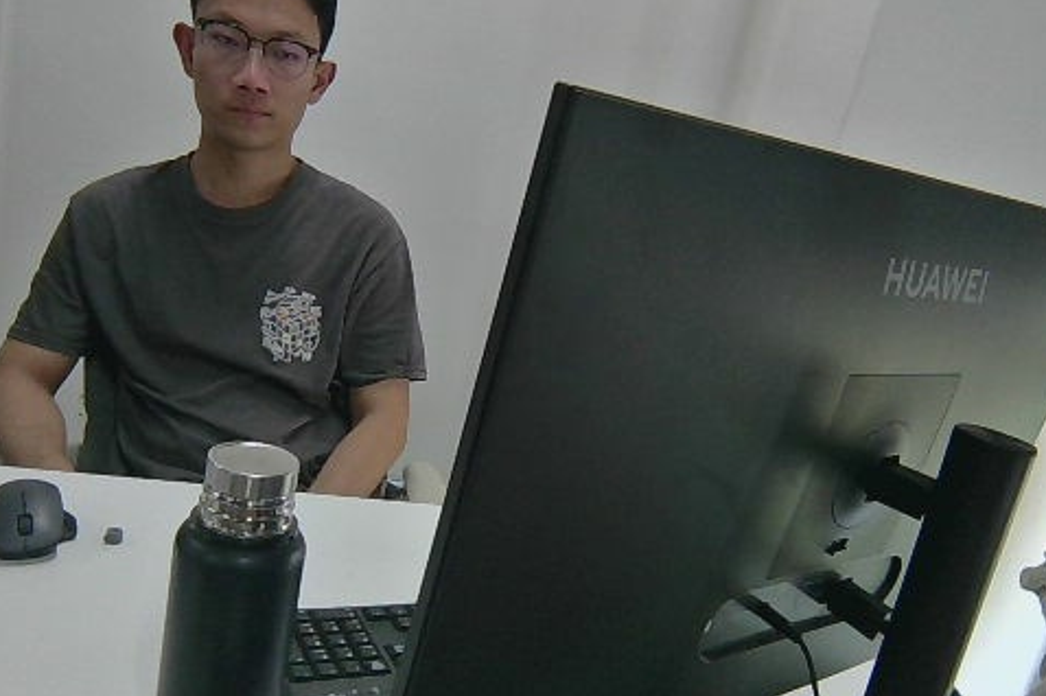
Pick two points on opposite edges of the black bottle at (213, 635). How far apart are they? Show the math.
Real span ≈ 6.6 cm
Edge pixels: (164, 628), (285, 646)
Span in the image = sqrt((285 - 164)^2 + (646 - 628)^2) = 122 px
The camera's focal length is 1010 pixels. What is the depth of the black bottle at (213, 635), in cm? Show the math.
Depth = focal length * real span / span in the image = 1010 * 6.6 / 122 = 54.6 cm
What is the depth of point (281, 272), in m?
1.34
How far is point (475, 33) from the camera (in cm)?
212.3
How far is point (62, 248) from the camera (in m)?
1.32
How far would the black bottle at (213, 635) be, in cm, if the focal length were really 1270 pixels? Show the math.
Depth = focal length * real span / span in the image = 1270 * 6.6 / 122 = 68.7 cm
